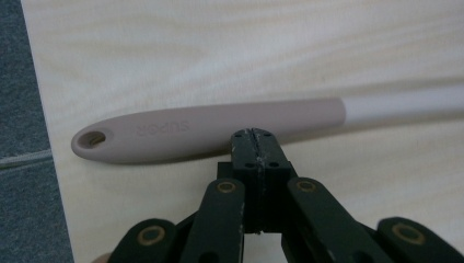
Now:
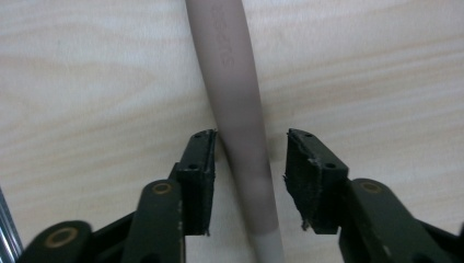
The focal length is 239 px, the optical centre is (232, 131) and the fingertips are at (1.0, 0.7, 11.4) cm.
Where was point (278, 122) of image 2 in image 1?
[311, 87]
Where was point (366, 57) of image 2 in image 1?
[375, 32]
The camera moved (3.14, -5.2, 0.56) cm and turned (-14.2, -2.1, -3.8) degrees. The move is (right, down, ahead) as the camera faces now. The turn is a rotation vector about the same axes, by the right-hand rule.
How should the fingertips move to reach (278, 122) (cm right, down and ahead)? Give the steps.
Match in image 1: (311, 87)
Lens distortion: small
Corrected for the turn = (311, 87) rotated by (14.2, 2.1, 3.8) degrees = (333, 27)
Disparity in y = 27 - 122 = -95 px
Pixels from centre = 27 - 131 = -104 px
Depth = (focal length * move down - pixels from centre * move ahead) / disparity = (239 * (-5.2) - (-104) * 0.56) / (-95) = (-1242.8 - (-58.24)) / (-95) = -1184.56 / (-95) = 12.5 cm
Right of the camera = (x - centre x) * depth / focal length = (278 - 232) * 12.5 / 239 = 2.4 cm
Down from the camera = (y - centre y) * depth / focal length = (122 - 131) * 12.5 / 239 = -0.5 cm
Offset = (right, down, depth) - fingertips = (2.4, -0.5, 12.5) - (1.0, 0.7, 11.4) = (1.4, -1.2, 1.1) cm
If I closed now, would that point be between the fingertips? maybe
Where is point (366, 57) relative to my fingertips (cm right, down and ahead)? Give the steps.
Match in image 1: (375, 32)
Lens distortion: small
Corrected for the turn = (375, 32) rotated by (14.2, 2.1, 3.8) degrees = (419, -38)
Disparity in y = -38 - 57 = -95 px
Pixels from centre = -38 - 131 = -169 px
Depth = (focal length * move down - pixels from centre * move ahead) / disparity = (239 * (-5.2) - (-169) * 0.56) / (-95) = (-1242.8 - (-94.64)) / (-95) = -1148.16 / (-95) = 12.1 cm
Right of the camera = (x - centre x) * depth / focal length = (366 - 232) * 12.1 / 239 = 6.8 cm
Down from the camera = (y - centre y) * depth / focal length = (57 - 131) * 12.1 / 239 = -3.7 cm
Offset = (right, down, depth) - fingertips = (6.8, -3.7, 12.1) - (1.0, 0.7, 11.4) = (5.8, -4.4, 0.7) cm
If I closed now, would that point be between the fingertips? no
